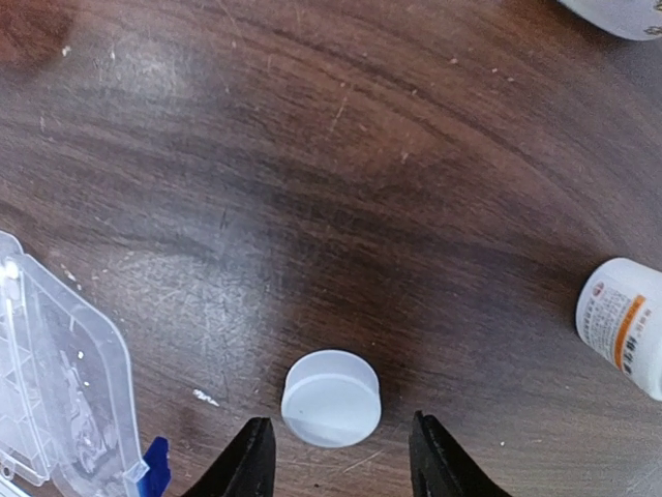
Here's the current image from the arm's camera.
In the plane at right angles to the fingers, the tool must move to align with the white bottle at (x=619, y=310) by 79 millimeters right and 40 millimeters up.
